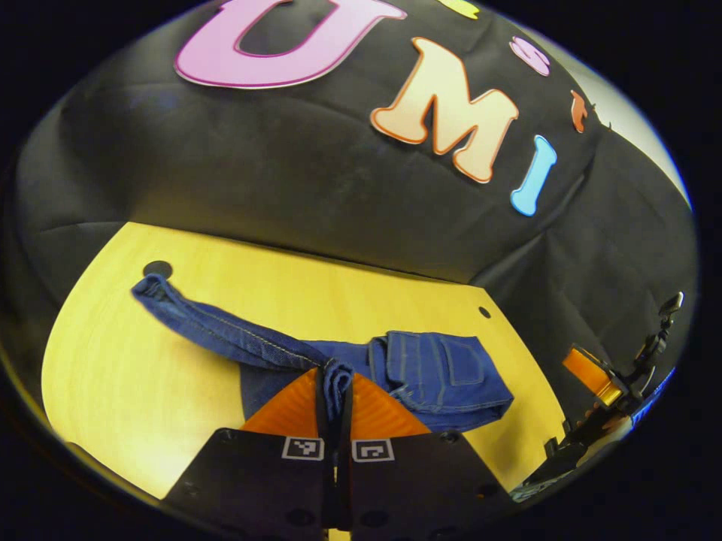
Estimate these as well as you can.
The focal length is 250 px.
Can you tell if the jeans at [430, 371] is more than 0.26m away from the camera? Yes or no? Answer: yes
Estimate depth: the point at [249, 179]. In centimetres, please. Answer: The point at [249, 179] sits about 35.4cm away.
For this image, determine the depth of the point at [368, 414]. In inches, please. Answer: About 3.6in from the camera.
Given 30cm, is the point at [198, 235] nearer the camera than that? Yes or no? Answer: no
